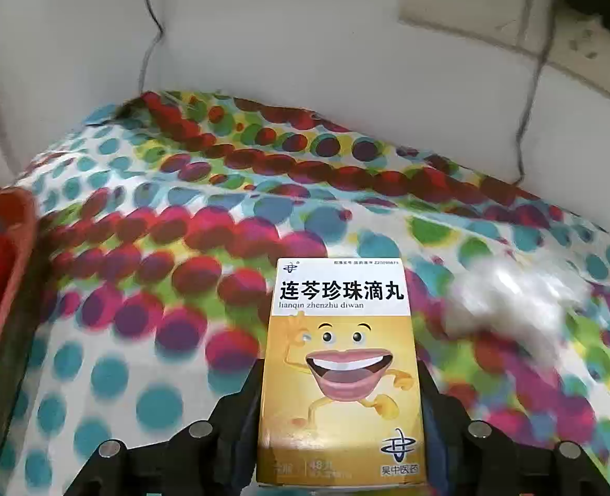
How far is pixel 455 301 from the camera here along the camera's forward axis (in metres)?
0.131

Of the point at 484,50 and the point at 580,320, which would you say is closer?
the point at 580,320

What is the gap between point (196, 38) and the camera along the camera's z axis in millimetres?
260

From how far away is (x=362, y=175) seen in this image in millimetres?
231

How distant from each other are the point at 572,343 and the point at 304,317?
150mm

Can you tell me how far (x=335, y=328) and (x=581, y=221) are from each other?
22.8 centimetres

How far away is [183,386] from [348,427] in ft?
0.266

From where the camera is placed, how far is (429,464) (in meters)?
0.069

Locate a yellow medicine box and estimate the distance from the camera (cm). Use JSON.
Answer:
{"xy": [341, 375], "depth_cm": 9.4}

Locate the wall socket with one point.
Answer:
[523,10]

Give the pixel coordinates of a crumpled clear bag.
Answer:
[508, 302]

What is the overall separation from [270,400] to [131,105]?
1.089 feet

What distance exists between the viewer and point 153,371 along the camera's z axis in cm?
13.1

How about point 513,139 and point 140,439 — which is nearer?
point 140,439

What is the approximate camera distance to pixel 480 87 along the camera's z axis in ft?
0.604

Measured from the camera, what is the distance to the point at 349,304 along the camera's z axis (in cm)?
11.3

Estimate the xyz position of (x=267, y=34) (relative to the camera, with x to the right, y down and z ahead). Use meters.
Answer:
(-0.037, -0.185, 0.232)

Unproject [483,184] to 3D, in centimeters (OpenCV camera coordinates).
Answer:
(13.5, -5.3, 21.7)

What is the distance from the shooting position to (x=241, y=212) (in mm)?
195

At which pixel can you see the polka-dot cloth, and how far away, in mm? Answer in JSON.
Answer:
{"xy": [132, 349], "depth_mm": 139}

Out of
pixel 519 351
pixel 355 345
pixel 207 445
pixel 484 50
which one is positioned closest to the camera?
pixel 207 445
